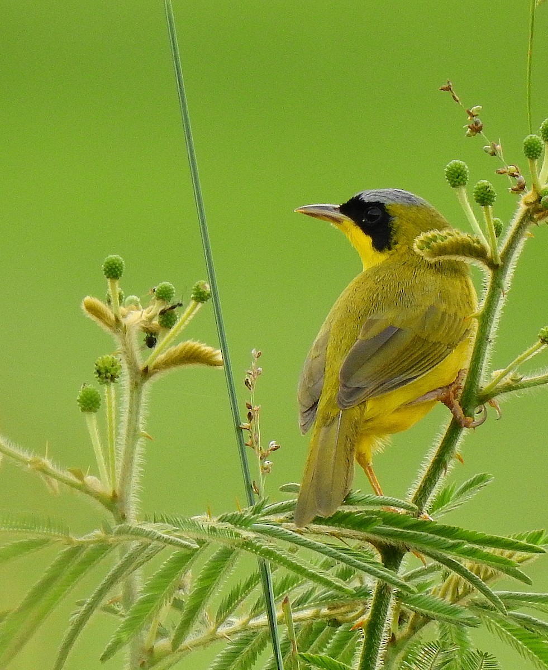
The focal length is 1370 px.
the cluster of green buds seen at 137,351 depth from viewpoint (centimeters)	36
the yellow warbler bird camera range (centimeters)	48
the spot at 125,329 depth (from camera) (centimeters)	36
the spot at 390,376 vs the spot at 543,197 nearer	spot at 543,197
the spot at 409,344 z distance from camera (centimeters)	48
spatial distance the spot at 125,329 to the yellow warbler bird seen at 380,344 (centimeters)	14
